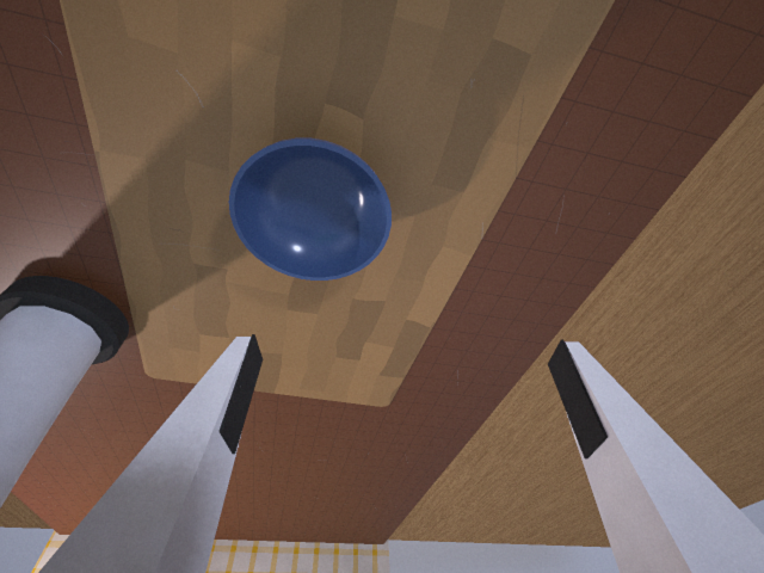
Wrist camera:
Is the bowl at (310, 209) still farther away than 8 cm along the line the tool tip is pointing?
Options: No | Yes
Yes
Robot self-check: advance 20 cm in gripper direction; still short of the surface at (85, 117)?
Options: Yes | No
No
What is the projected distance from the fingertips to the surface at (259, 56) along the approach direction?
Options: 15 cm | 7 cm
15 cm
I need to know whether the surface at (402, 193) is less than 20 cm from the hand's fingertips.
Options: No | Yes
Yes
